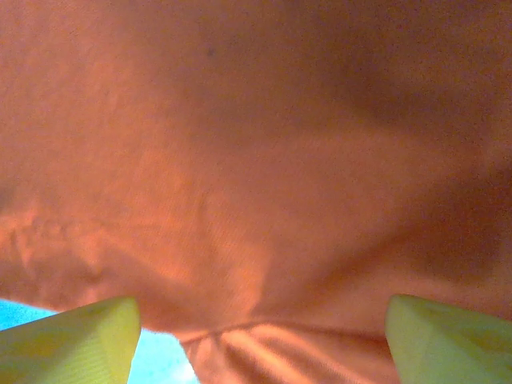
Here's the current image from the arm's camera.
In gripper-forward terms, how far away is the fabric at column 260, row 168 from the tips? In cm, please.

About 5.2 cm

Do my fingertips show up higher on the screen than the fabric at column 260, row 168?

No

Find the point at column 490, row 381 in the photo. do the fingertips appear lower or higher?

Higher

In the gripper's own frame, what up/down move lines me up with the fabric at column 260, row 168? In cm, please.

Up by 2.5 cm

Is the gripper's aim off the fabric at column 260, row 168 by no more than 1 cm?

No

